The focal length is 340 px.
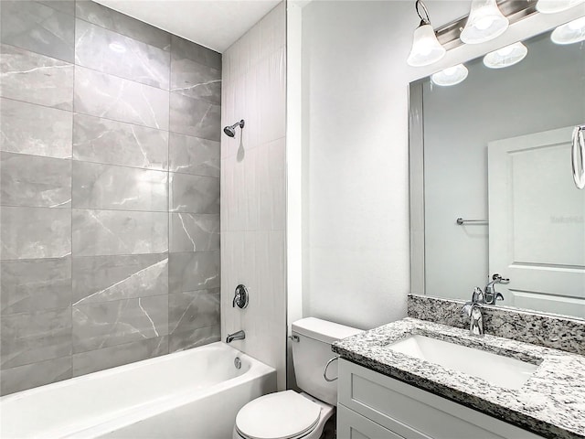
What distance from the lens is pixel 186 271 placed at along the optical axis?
2.40m

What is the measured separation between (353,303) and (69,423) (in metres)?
1.70

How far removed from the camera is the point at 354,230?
1789 millimetres

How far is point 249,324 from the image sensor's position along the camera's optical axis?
2.28m

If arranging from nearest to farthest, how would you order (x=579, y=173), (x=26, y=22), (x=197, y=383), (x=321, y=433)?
1. (x=579, y=173)
2. (x=321, y=433)
3. (x=26, y=22)
4. (x=197, y=383)

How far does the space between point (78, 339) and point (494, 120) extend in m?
2.41

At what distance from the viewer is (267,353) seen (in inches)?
83.1

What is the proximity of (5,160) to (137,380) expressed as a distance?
1.46 m

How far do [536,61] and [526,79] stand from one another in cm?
6

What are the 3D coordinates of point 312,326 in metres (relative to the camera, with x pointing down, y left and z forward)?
(0.57, -0.10, 1.79)

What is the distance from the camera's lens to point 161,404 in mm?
1604

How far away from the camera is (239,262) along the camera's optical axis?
2379 millimetres

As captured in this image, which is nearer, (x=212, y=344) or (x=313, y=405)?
(x=313, y=405)

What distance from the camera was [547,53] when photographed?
3.81 ft

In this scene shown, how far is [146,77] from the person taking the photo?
2.25m

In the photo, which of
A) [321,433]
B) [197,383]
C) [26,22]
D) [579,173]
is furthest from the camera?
[197,383]

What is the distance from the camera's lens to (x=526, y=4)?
1.18 meters

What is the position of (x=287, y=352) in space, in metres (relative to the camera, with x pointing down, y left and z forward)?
(0.79, 0.03, 1.98)

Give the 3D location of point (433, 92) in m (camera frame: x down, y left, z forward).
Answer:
(-0.56, -0.62, 1.48)

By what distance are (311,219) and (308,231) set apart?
8 cm

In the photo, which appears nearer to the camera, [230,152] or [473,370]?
[473,370]

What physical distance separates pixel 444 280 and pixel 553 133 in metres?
0.67
